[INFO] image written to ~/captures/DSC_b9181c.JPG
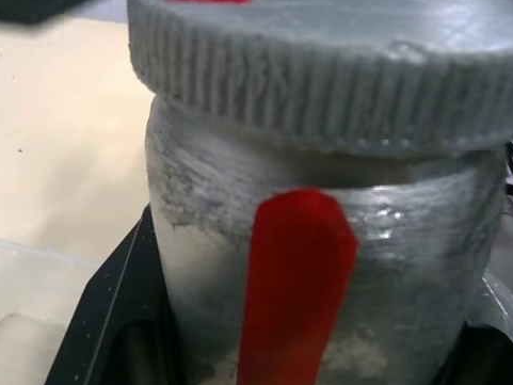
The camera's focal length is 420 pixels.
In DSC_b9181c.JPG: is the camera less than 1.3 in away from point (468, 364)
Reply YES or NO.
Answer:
NO
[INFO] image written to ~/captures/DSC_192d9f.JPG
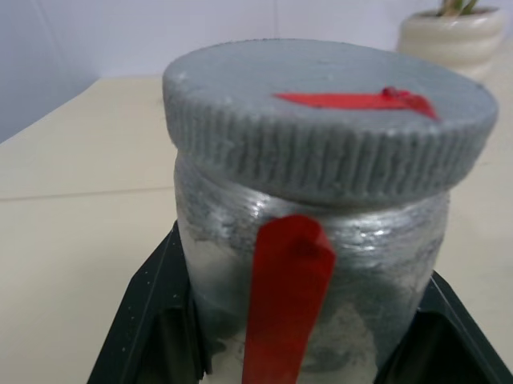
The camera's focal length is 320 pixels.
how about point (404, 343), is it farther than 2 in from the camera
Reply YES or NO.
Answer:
YES
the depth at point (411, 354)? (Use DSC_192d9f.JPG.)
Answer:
around 2.5 in
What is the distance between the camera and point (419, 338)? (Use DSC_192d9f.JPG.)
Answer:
around 2.4 in
